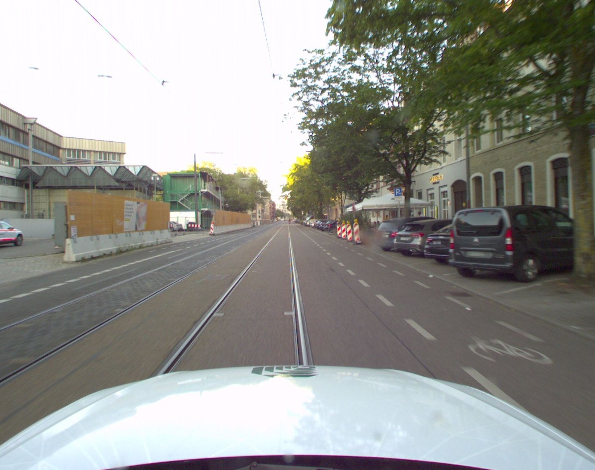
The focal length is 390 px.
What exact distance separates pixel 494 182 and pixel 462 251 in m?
12.5

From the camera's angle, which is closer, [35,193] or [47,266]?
[47,266]

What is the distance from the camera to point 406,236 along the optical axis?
50.2ft

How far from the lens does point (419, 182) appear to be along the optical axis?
104 feet

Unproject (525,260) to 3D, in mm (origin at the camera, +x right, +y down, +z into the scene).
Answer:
(5128, 547, 9156)

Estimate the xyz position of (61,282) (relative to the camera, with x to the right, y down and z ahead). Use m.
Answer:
(-6.52, 1.30, 10.52)

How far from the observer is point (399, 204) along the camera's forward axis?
2351cm

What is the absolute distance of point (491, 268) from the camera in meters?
9.27

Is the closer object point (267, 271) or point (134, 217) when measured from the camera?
point (267, 271)

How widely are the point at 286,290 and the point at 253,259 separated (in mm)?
7389

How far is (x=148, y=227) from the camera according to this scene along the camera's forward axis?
25.0 m

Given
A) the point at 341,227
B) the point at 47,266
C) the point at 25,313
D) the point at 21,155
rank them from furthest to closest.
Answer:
the point at 21,155
the point at 341,227
the point at 47,266
the point at 25,313

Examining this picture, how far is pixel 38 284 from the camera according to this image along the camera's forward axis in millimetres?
10522

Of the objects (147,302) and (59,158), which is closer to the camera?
(147,302)

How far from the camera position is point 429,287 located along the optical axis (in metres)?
9.24

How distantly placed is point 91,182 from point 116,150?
2032 cm

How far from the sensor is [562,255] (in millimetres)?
9665

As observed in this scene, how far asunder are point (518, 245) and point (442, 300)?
269 centimetres

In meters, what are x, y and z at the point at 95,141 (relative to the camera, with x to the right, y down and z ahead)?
(-35.20, -16.09, 65.33)

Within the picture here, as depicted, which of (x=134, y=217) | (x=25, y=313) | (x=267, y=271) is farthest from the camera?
(x=134, y=217)

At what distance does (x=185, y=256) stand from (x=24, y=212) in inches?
1832

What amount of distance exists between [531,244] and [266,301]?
6.27 metres

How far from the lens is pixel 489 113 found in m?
8.69
